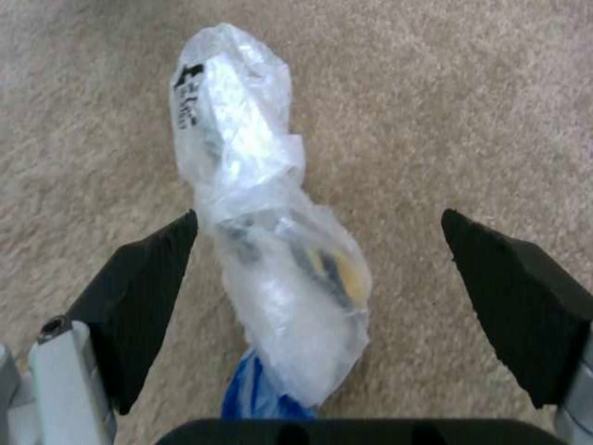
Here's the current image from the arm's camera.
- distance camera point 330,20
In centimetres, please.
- 22.9 centimetres
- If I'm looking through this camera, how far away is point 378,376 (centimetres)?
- 13.1 centimetres
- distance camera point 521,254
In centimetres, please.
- 8.7 centimetres
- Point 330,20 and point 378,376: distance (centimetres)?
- 19.4 centimetres
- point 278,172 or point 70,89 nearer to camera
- point 278,172
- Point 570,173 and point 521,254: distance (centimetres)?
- 12.1 centimetres
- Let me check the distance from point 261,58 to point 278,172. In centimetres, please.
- 5.3 centimetres
